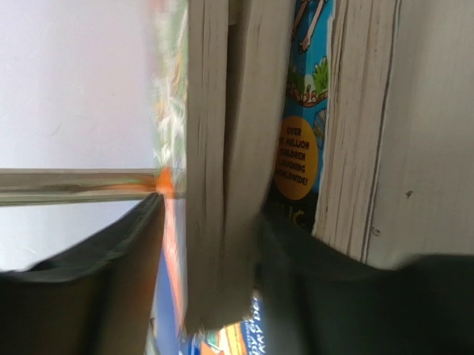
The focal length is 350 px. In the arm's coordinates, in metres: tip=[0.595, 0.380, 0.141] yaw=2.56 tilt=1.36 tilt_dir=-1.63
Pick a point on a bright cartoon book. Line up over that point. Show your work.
Bright cartoon book: at (295, 185)
Spot straight below the gripper: (302, 200)
Gap right in the picture ~ 0.021 m (measured parallel to the ground, though from here the point appears left of the landing spot)
Gap up in the picture ~ 0.006 m
Picture right, in the arm's axes = (cos(yaw), sin(yaw)) = (cos(2.56), sin(2.56)) = (-0.836, 0.549)
Picture up, in the arm's axes = (-sin(yaw), cos(yaw)) = (-0.549, -0.836)
Move = gap right * picture right + gap up * picture up = 0.021 * (-0.836, 0.549) + 0.006 * (-0.549, -0.836) = (-0.021, 0.007) m
New position = tip + move = (0.595, 0.380) + (-0.021, 0.007) = (0.574, 0.387) m
Distance to move = sqrt((-0.021)**2 + 0.007**2) = 0.022 m
Lined up already (within 0.02 m)? 0.022 >= 0.02, so no
